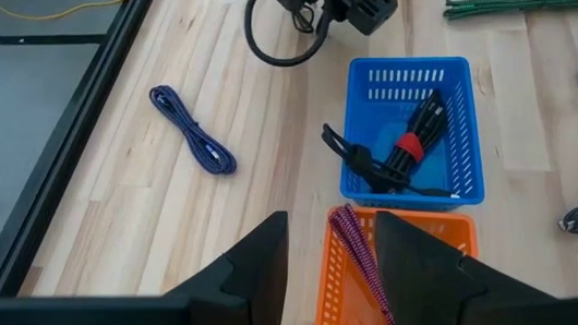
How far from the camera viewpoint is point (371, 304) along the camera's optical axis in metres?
0.297

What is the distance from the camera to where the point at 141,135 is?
43.9cm

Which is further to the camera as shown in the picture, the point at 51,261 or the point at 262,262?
the point at 51,261

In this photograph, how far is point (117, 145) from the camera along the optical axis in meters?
0.439

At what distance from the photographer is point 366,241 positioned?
0.271 metres

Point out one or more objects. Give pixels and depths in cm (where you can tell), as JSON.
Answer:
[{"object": "orange basket", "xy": [347, 309], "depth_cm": 29.9}, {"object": "coiled cable", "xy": [364, 262]}]

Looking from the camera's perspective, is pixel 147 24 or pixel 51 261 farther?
pixel 147 24

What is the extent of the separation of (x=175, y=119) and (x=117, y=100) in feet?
0.345

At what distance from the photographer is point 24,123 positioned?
69.79 inches

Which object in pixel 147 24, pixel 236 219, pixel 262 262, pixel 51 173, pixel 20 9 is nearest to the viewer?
pixel 262 262

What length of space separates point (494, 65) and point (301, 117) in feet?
0.749

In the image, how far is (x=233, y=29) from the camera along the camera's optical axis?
1.643 feet

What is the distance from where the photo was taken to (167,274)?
34.8 centimetres

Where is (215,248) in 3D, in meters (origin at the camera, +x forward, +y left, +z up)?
(0.352, 0.073, -0.085)

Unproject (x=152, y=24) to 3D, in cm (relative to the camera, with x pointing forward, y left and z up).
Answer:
(54.0, 20.6, 20.8)

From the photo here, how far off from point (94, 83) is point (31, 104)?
172.9 cm

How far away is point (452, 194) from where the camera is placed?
0.320 meters

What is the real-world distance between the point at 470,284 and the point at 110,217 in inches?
15.90
